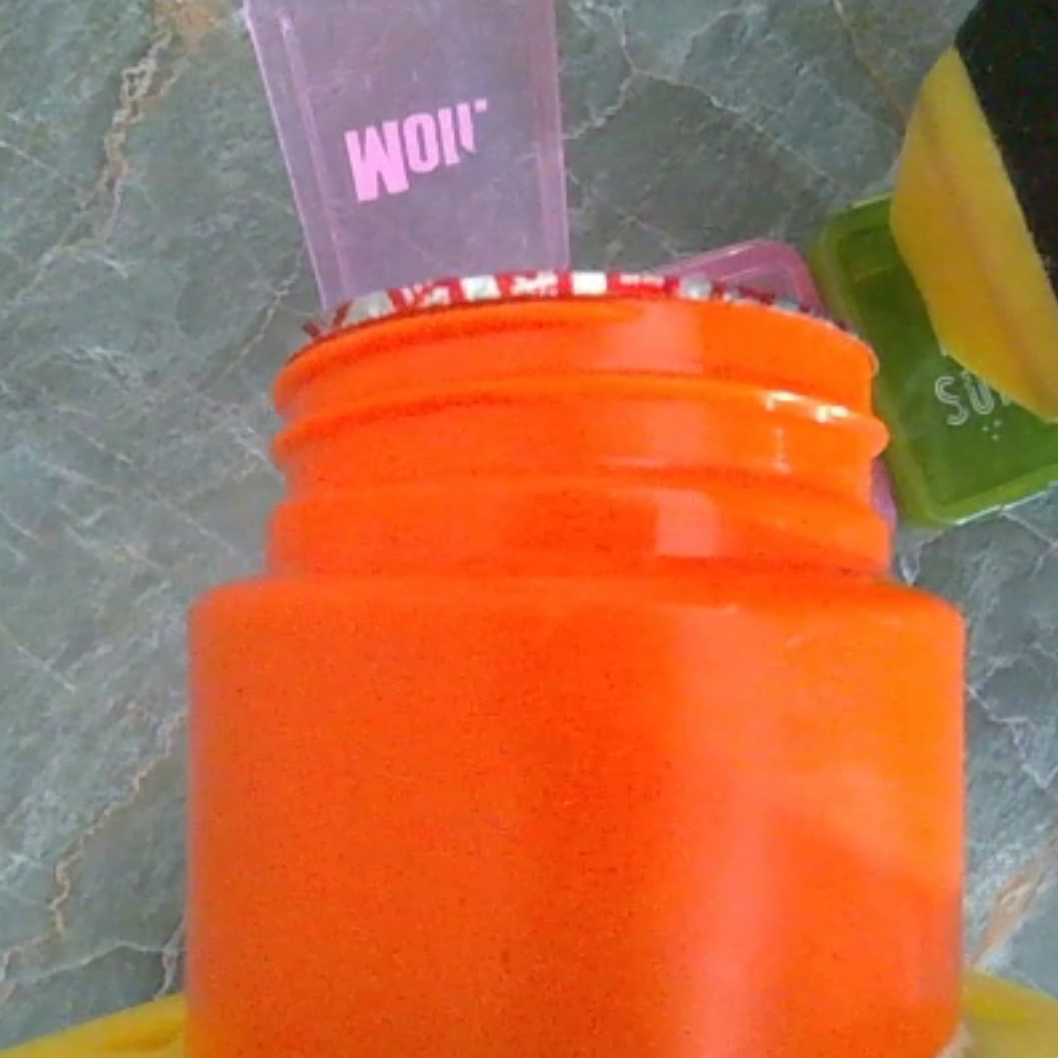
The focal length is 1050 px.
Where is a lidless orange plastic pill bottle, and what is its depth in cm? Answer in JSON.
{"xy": [578, 703], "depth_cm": 5.3}
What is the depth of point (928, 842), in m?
0.06
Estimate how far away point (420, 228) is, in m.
0.11
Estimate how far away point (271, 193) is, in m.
0.14
